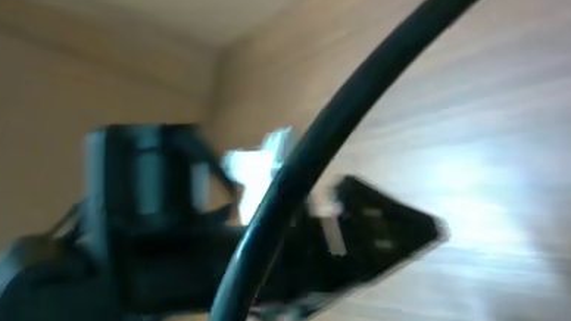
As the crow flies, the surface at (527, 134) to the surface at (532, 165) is 3 cm.
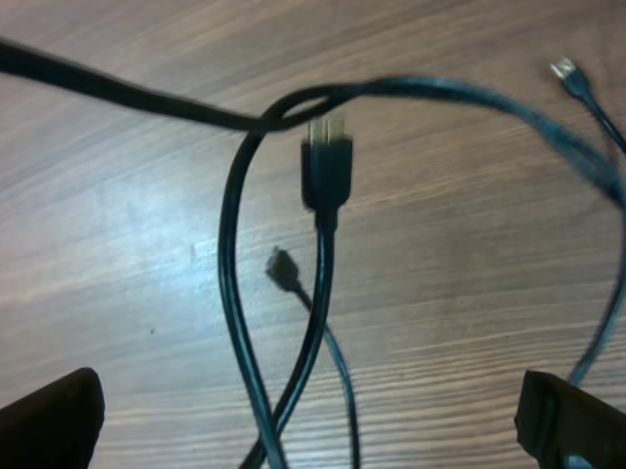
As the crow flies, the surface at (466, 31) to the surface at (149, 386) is 44 cm.
